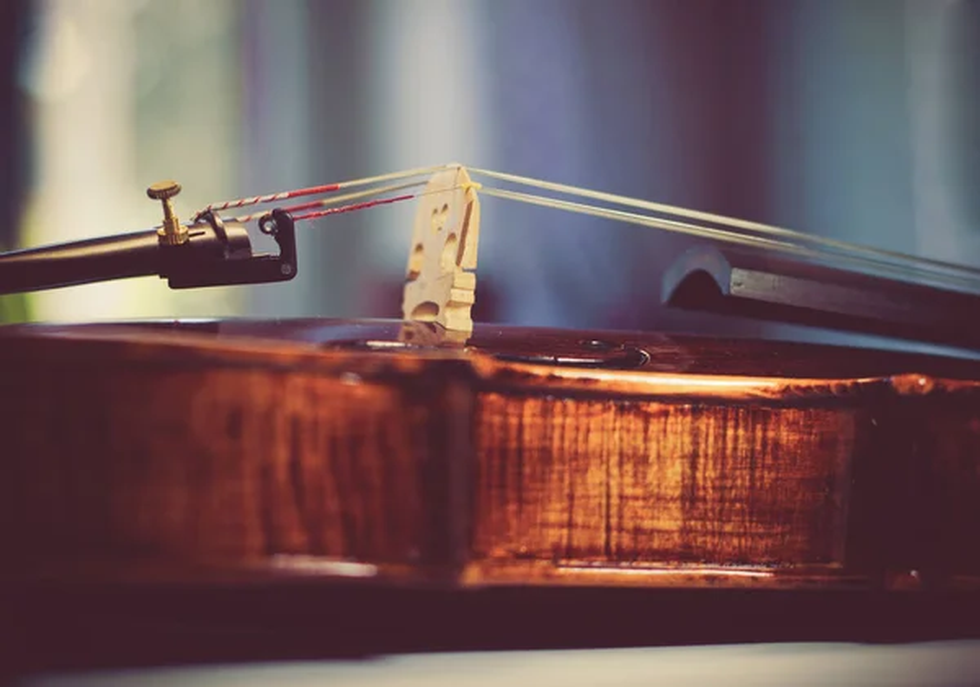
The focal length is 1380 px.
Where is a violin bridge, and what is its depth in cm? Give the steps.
Location: (445, 255)
Endpoints: (449, 336), (453, 167)
Size in the image = √((453 − 449)² + (336 − 167)²) = 169 px
Real size ≈ 3.4 cm
Distance from the camera = focal length × real size / size in the image = 1380 × 3.4 / 169 = 27.8 cm
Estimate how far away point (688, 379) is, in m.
0.235
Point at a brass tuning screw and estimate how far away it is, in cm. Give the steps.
Location: (170, 219)
Endpoints: (160, 181), (175, 245)
Size in the image = √((175 − 160)² + (245 − 181)²) = 66 px
Real size ≈ 1.2 cm
Distance from the camera = focal length × real size / size in the image = 1380 × 1.2 / 66 = 25.1 cm
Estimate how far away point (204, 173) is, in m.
0.334
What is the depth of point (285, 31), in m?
0.337
